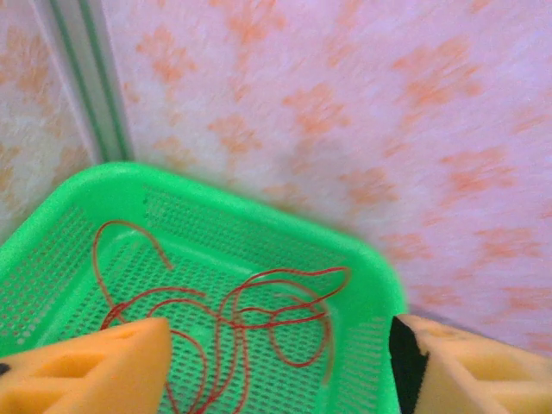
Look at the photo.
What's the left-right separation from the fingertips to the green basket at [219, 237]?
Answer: Left: 69 mm
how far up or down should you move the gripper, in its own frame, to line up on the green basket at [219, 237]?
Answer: Down: 139 mm
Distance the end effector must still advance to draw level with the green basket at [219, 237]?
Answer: 283 mm
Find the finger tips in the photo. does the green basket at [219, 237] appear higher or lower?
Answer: Higher
